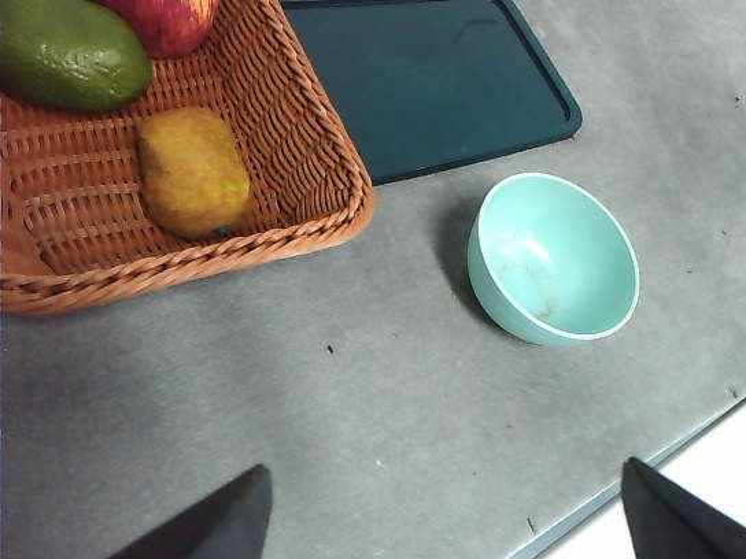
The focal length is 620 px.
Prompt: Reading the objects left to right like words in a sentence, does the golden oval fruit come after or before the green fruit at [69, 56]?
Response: After.

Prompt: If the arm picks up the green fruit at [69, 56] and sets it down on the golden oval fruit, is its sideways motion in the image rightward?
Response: Yes.

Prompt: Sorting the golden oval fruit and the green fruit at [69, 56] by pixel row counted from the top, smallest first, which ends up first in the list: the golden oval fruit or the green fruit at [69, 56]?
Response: The green fruit.

